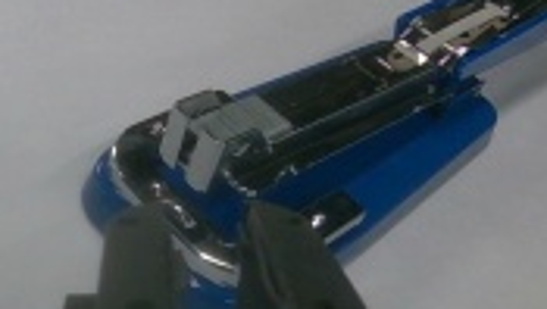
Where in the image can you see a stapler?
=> (348, 132)
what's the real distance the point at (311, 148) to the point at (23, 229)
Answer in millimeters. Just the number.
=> 72
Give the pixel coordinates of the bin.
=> Not visible
